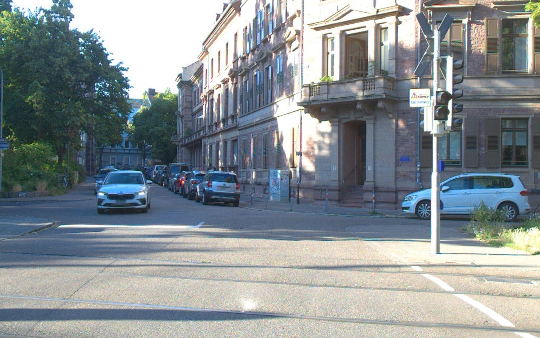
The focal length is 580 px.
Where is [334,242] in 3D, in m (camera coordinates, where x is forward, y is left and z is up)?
(12.61, -1.40, -1.53)

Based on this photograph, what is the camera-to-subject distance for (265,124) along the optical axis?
3579 cm

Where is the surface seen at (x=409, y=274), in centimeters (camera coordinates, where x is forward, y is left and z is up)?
(877, -211, -151)

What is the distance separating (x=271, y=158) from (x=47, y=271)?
1024 inches

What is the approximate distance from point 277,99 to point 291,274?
25688 mm

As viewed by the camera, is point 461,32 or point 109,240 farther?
point 461,32

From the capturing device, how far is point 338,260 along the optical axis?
9.97 m

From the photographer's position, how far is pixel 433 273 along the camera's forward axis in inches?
355

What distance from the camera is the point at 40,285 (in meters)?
7.52

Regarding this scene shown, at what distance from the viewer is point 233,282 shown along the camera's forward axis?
8140 mm

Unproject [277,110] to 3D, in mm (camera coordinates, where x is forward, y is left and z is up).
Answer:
(33440, -441, 3207)

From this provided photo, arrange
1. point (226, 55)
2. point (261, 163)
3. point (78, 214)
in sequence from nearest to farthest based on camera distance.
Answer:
point (78, 214) → point (261, 163) → point (226, 55)

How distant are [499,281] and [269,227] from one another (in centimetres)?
855

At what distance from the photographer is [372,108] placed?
2620 centimetres

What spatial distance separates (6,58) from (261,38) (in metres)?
19.4

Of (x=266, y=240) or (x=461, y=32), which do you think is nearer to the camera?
(x=266, y=240)

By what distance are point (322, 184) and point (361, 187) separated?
1.92 metres

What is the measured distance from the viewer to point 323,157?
2810 centimetres

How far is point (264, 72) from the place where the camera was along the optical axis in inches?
1436

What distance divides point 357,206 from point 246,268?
17.9 m

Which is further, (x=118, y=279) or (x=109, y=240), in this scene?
(x=109, y=240)

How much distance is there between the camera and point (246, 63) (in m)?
40.8

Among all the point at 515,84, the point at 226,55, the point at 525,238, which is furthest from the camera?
the point at 226,55
